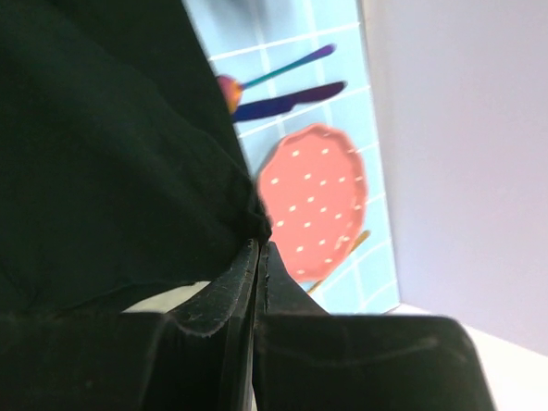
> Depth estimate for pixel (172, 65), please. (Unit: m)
Approximately 0.32 meters.
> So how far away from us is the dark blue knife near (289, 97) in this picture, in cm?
Approximately 43 centimeters.
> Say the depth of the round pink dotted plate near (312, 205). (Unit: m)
Approximately 0.47 meters.
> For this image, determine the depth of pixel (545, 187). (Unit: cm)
Approximately 40 centimeters.
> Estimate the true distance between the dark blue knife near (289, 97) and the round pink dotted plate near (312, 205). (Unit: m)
Approximately 0.14 meters.
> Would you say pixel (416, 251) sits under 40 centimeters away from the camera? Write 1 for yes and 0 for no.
0
